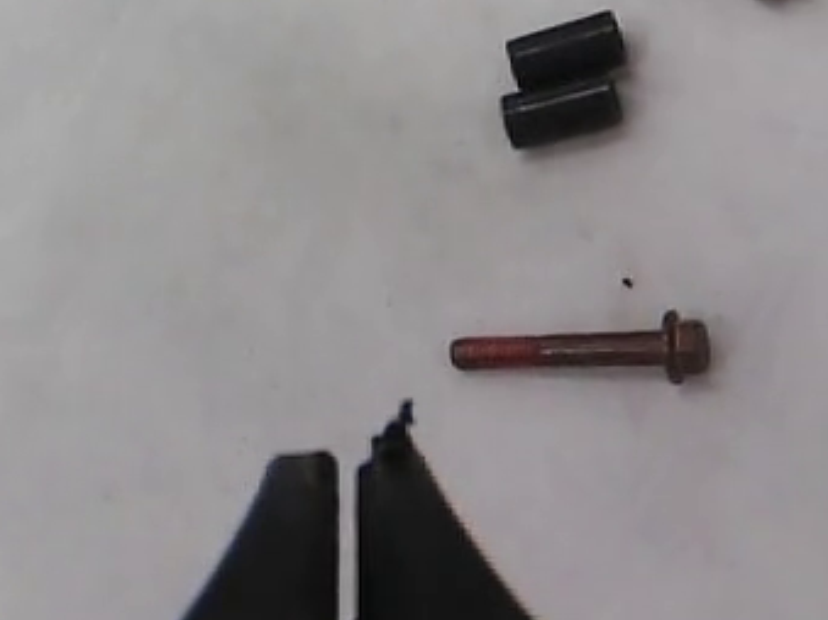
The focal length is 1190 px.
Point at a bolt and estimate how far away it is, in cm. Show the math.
Position in the image: (680, 345)
Edge pixels: (453, 346), (709, 346)
Span in the image = 709 - 453 = 256 px
Physical span ~ 7.5 cm
Distance = focal length * physical span / span in the image = 1190 * 7.5 / 256 = 34.9 cm
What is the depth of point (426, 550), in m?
0.09
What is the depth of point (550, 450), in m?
0.35
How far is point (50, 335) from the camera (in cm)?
43.1
